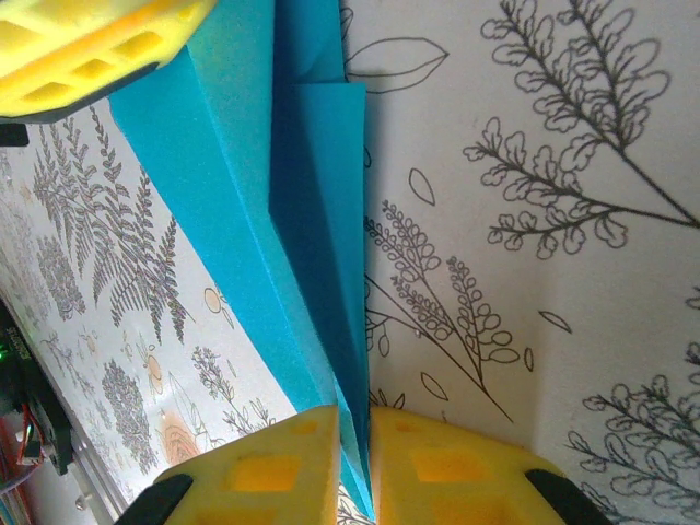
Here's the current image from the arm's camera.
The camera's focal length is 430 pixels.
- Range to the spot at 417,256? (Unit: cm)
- 7.6 cm from the camera.
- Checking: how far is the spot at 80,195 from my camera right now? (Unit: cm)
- Maybe 18.5 cm.
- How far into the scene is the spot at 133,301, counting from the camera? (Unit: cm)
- Maybe 17.1 cm.
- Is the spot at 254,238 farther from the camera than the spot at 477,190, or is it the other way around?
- The spot at 254,238 is further.
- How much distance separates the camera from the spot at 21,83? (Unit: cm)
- 8.1 cm.
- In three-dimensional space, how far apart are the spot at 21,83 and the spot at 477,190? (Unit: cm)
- About 8.8 cm.
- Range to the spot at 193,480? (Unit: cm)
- Estimated at 6.2 cm.
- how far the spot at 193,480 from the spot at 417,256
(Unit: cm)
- Looks like 5.0 cm.
